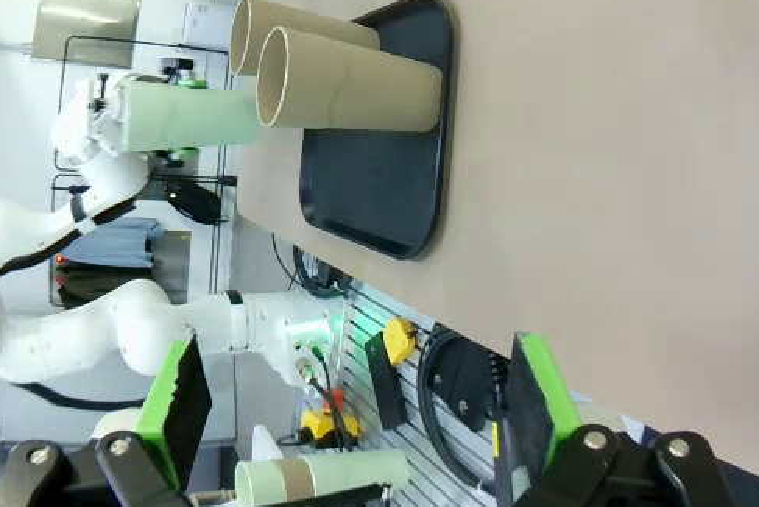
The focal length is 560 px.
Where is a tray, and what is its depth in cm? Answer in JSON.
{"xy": [371, 184], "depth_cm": 63.3}
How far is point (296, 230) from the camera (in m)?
0.843
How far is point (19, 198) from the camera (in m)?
3.819
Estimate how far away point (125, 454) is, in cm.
9.2
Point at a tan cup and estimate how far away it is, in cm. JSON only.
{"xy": [317, 83], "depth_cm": 44.4}
